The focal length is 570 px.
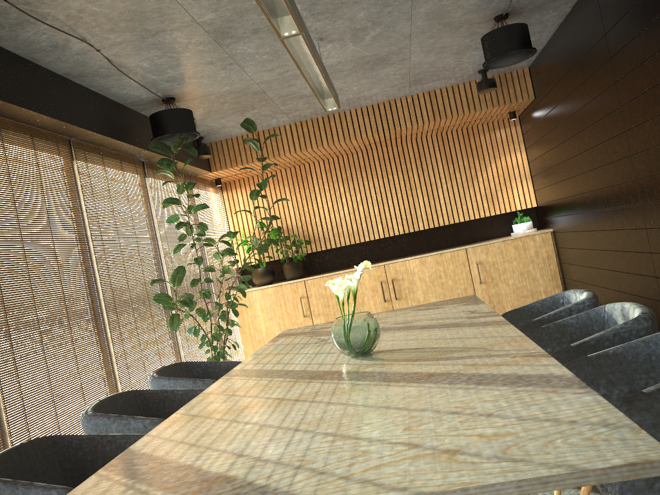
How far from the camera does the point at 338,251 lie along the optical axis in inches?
372

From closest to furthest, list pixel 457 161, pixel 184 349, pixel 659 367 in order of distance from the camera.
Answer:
pixel 659 367
pixel 184 349
pixel 457 161

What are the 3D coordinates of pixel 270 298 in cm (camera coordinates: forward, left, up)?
(878, 92, -79)

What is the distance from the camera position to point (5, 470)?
2.66m

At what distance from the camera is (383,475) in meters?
1.57

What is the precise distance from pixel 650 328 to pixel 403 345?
1.31 meters

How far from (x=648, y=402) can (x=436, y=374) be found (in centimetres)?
85

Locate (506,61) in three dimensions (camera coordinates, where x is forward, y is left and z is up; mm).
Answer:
(5514, -1701, 1794)

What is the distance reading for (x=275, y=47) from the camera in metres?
5.19

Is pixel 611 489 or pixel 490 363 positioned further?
pixel 490 363

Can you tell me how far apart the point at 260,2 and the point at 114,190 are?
354 centimetres

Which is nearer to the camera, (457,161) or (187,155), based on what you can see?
(187,155)

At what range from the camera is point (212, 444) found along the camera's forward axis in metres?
2.19

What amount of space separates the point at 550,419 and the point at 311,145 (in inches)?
271

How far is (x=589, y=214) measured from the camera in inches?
256

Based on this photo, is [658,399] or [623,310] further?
[623,310]

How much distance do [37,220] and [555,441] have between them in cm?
423

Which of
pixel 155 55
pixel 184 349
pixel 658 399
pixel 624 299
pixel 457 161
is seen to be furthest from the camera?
pixel 457 161

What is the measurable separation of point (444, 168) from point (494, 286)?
2.02m

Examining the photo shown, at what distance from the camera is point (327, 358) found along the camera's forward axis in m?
3.53

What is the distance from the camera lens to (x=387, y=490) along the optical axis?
147cm

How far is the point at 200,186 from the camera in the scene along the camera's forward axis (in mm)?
8471

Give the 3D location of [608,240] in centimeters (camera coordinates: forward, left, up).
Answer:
(607, -295, 7)
